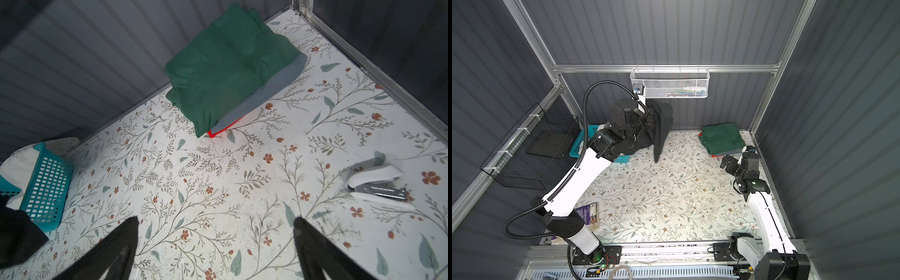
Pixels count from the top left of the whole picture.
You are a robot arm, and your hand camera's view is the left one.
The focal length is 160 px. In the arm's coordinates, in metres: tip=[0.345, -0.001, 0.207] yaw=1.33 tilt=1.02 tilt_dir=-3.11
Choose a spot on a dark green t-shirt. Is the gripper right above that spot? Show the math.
Dark green t-shirt: pixel (230, 65)
Spot straight below the gripper: (263, 225)
Error right in the image ~ -0.009 m
Error up in the image ~ 0.243 m
Image right, in the arm's axes = (cos(yaw), sin(yaw)) = (cos(1.33), sin(1.33)) = (0.238, 0.971)
Image up, in the arm's axes = (-sin(yaw), cos(yaw)) = (-0.971, 0.238)
Move = error right * image right + error up * image up = -0.009 * (0.238, 0.971) + 0.243 * (-0.971, 0.238) = (-0.238, 0.049) m
Target = tip + move = (0.345, -0.001) + (-0.238, 0.049) = (0.107, 0.048) m
Length of the move = sqrt((-0.238)**2 + 0.049**2) = 0.243 m
Lined up (within 0.02 m)? 0.243 >= 0.02, so no
